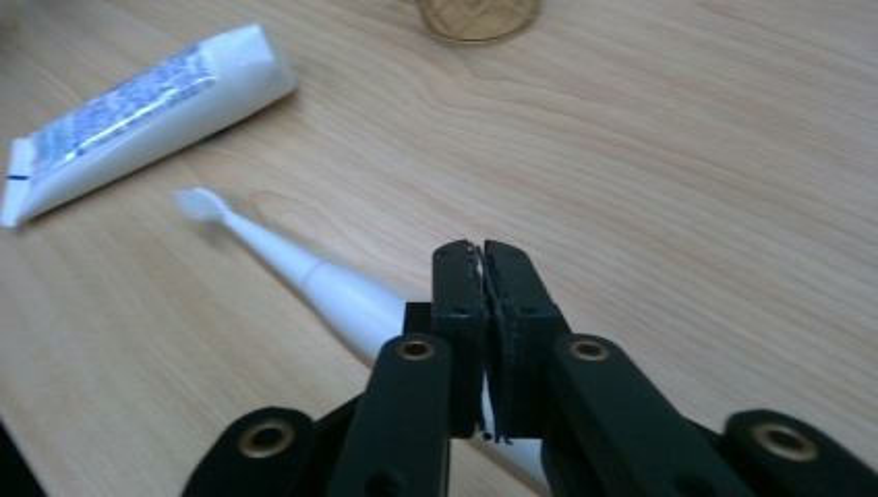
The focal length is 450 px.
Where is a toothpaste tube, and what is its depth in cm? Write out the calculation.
Location: (145, 98)
Edges: (117, 88), (153, 160)
Span in pixels = √((153 − 117)² + (160 − 88)²) = 80 px
Physical span ≈ 3.8 cm
Depth = focal length × physical span ÷ span in pixels = 450 × 3.8 ÷ 80 = 21.4 cm
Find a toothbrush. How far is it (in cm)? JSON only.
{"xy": [311, 274], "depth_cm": 17.9}
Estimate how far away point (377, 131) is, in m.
0.225
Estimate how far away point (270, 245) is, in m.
0.190
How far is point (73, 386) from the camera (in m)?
0.177
